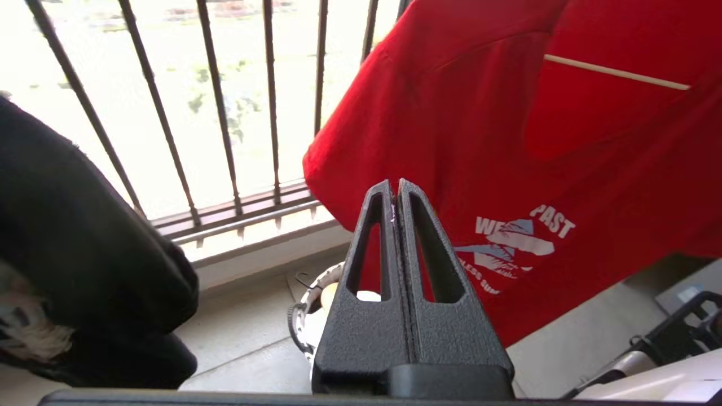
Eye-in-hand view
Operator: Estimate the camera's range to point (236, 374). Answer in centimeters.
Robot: Roughly 124.2 centimeters.
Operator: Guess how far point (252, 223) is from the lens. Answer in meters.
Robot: Roughly 1.261 meters.
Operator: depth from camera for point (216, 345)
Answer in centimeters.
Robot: Roughly 128.2 centimeters.
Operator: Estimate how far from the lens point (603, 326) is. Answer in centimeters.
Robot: Roughly 149.4 centimeters.
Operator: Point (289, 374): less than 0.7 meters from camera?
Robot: No.
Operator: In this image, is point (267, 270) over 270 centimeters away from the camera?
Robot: No.
